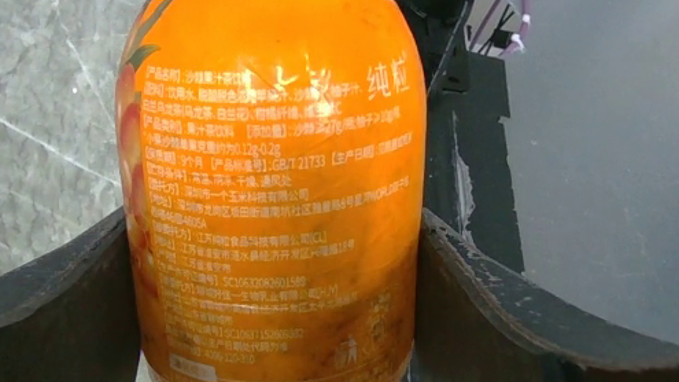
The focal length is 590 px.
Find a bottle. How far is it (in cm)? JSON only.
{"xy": [273, 76], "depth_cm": 9.3}
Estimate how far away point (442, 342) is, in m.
0.11
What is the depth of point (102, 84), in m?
0.46
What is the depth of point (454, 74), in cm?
55.3
